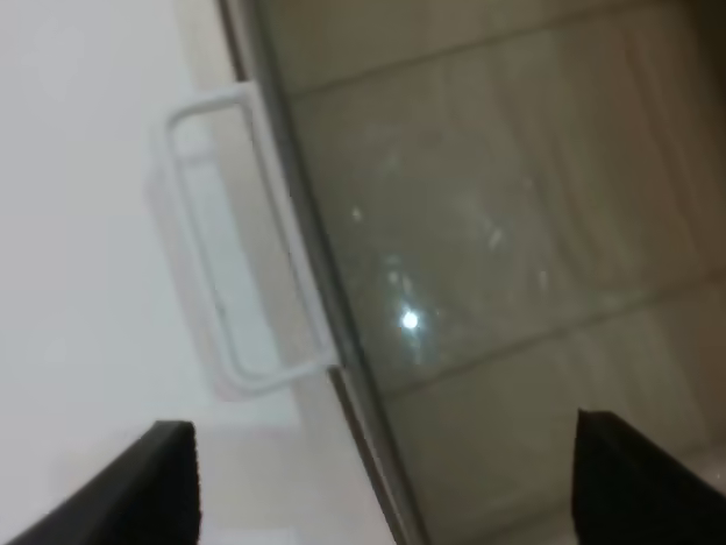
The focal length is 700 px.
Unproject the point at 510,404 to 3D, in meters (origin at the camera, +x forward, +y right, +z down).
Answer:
(0.275, 0.058, 0.052)

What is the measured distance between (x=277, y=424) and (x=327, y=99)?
0.421 feet

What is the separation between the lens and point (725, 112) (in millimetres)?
299

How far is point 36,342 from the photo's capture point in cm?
26.3

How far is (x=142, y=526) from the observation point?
0.09 meters

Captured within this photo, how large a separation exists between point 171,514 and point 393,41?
0.23 m

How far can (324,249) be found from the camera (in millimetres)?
274

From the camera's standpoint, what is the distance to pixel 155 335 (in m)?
0.27

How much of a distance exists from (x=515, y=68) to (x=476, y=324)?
107 millimetres

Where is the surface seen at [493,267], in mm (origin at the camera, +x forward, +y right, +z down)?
(280, 52, -2)

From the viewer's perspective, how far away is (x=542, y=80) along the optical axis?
29.1 cm

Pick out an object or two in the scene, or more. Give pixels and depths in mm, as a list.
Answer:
- handle (291, 227): 277 mm
- drawer floor (492, 225): 281 mm

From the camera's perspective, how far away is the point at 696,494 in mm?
88

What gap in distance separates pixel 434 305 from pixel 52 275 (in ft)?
0.48

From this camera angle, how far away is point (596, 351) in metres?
0.28
